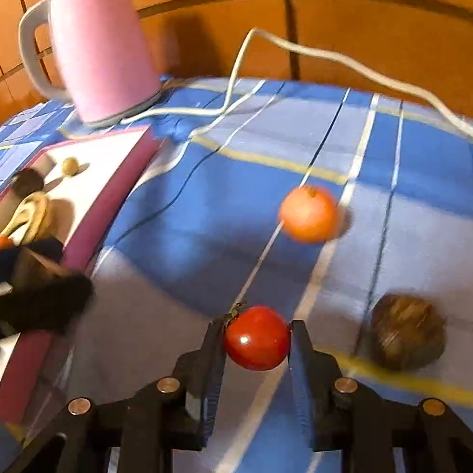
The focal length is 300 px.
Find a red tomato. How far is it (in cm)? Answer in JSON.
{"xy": [258, 335], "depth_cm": 10.7}
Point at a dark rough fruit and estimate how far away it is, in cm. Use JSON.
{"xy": [408, 329], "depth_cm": 13.5}
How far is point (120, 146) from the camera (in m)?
0.297
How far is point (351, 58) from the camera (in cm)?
35.2
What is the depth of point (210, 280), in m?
0.194
